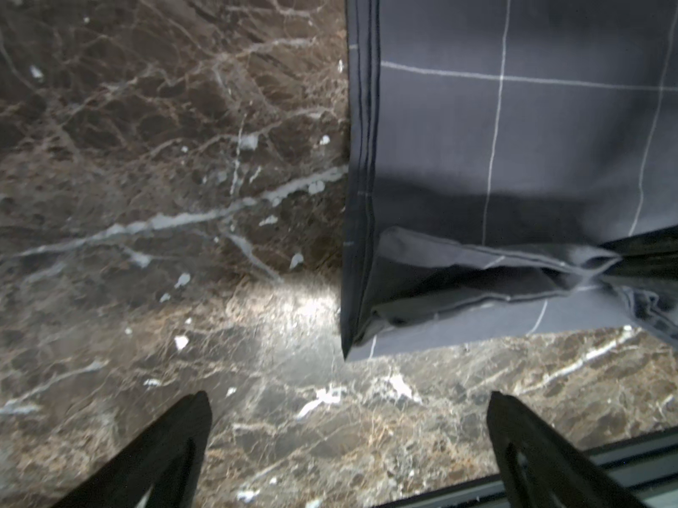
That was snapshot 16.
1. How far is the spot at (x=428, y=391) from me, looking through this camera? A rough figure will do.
17 cm
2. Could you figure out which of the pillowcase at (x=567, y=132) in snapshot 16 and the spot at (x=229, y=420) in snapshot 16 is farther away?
the spot at (x=229, y=420) in snapshot 16
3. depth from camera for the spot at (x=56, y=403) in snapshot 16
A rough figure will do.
15 cm
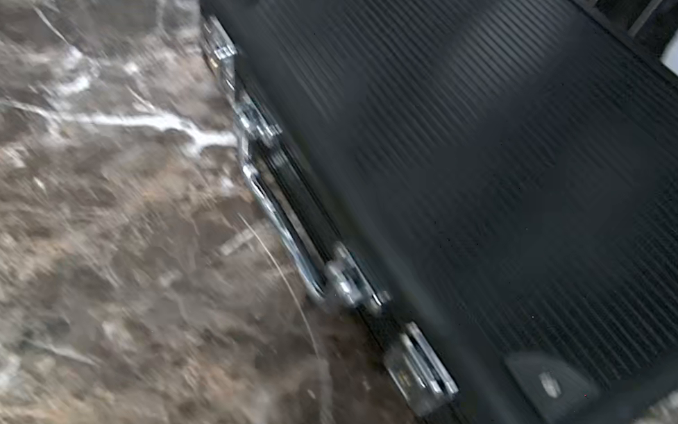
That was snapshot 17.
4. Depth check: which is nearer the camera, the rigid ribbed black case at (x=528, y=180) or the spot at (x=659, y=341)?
the spot at (x=659, y=341)
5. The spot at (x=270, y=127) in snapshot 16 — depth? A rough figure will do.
13 cm
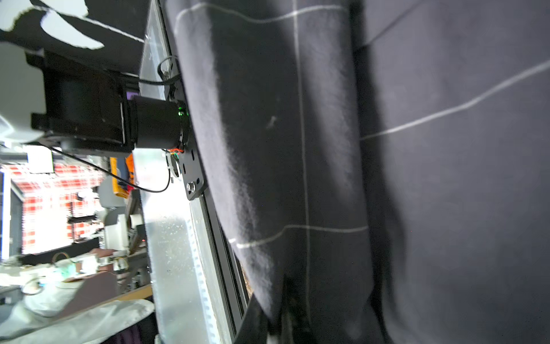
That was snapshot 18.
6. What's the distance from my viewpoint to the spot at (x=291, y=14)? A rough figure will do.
8 cm
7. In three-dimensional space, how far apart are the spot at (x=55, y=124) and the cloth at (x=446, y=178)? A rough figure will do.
26 cm
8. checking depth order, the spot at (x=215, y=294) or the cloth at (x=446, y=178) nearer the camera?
the cloth at (x=446, y=178)
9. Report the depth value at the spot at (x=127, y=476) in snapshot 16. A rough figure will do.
7 cm
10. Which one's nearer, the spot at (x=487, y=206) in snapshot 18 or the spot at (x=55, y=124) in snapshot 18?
the spot at (x=487, y=206) in snapshot 18
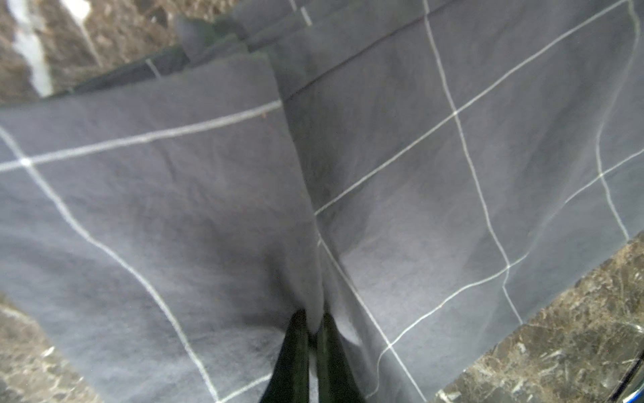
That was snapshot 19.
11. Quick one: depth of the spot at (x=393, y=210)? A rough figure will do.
11 cm
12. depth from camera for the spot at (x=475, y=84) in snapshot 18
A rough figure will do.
6 cm
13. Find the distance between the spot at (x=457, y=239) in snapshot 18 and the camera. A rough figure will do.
7 cm
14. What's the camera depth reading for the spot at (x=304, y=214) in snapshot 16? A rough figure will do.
14 cm
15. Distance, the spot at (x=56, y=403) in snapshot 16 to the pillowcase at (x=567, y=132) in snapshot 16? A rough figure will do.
28 cm
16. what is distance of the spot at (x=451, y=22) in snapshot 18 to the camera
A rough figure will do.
6 cm
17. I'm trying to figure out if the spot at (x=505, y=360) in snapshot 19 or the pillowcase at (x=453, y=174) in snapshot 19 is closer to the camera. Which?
the pillowcase at (x=453, y=174) in snapshot 19
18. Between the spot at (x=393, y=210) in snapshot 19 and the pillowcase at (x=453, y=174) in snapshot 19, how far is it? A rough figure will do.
3 cm
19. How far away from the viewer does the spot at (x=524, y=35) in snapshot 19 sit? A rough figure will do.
10 cm
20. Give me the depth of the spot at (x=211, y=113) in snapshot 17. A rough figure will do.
31 cm
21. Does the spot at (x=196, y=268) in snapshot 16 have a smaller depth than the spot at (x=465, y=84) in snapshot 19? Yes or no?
no
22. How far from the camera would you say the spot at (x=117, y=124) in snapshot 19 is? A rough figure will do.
7 cm
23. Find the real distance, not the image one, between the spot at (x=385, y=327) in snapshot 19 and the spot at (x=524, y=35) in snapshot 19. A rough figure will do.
15 cm
